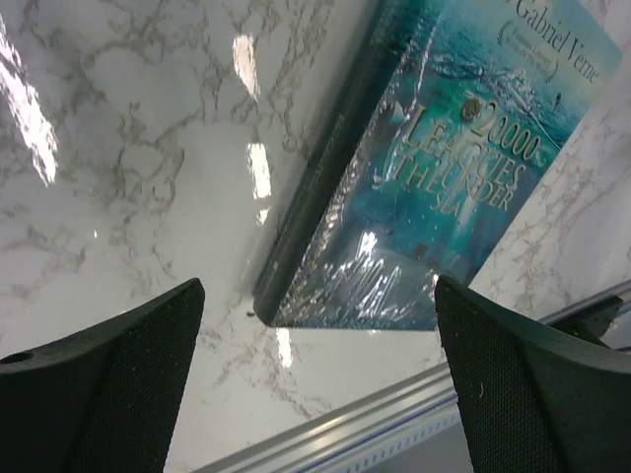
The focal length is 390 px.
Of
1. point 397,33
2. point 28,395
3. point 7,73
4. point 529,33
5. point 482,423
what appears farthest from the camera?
point 529,33

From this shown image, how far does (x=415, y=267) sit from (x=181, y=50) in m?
0.174

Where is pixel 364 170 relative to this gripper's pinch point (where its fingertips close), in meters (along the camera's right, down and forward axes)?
(0.022, -0.051, 0.038)

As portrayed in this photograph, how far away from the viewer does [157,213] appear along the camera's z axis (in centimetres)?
18.3

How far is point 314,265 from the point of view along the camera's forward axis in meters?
0.206

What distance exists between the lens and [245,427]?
303mm

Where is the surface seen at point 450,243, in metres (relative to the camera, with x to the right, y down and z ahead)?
(0.082, 0.004, 0.246)

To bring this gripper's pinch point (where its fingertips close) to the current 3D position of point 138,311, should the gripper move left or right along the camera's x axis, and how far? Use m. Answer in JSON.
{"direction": "left", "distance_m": 0.050}

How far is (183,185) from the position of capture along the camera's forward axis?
0.596 feet

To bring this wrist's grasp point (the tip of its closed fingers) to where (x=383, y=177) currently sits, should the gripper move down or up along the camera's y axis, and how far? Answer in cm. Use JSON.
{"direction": "up", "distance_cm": 4.9}

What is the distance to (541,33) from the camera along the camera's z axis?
19.0cm

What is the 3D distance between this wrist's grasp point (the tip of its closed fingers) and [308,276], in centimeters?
6.0

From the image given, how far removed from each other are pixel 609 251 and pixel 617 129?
0.172 metres

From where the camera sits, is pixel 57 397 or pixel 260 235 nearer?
pixel 57 397

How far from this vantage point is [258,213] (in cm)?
20.7

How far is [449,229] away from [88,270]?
19.9 centimetres

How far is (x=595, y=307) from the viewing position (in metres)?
0.470

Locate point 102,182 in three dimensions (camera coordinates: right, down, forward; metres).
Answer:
(-0.095, -0.024, 0.166)

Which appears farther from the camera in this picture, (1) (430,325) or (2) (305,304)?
(1) (430,325)

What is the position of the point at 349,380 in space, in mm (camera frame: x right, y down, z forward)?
(24, 123, 330)

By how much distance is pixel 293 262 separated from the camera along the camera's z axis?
0.204 m

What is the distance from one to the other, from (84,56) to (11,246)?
0.087 meters

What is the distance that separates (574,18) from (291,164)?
0.532ft

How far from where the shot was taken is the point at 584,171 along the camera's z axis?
0.316 m

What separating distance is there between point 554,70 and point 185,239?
0.709 ft

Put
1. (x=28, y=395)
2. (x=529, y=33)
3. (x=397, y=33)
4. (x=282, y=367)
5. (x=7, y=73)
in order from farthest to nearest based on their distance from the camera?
(x=282, y=367)
(x=529, y=33)
(x=397, y=33)
(x=7, y=73)
(x=28, y=395)

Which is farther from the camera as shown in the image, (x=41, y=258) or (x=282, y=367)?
(x=282, y=367)
